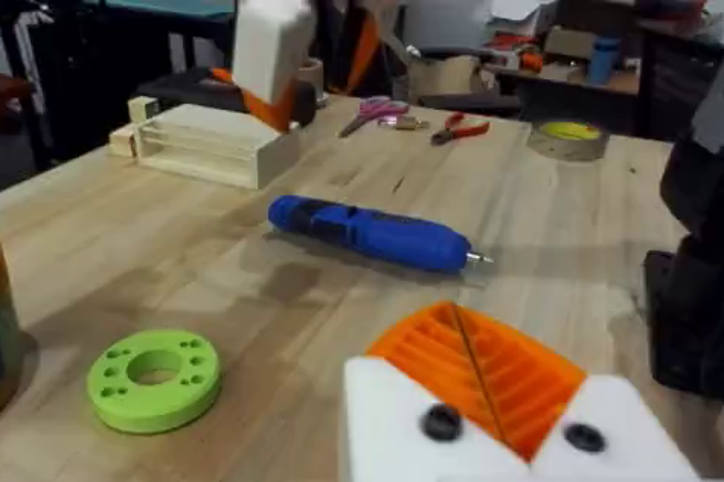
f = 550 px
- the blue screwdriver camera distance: 524 mm
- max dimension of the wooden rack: 216 mm
